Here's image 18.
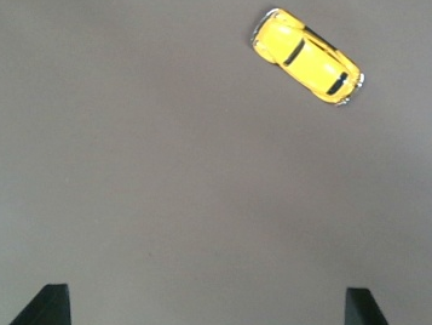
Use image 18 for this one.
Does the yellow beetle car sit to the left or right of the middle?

right

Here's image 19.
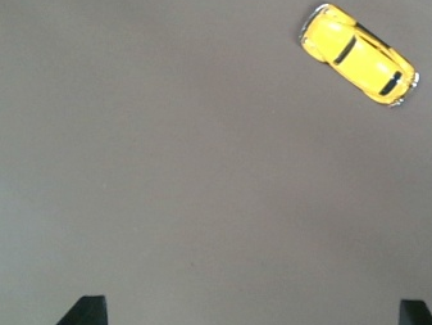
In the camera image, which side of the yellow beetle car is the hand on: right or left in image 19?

left

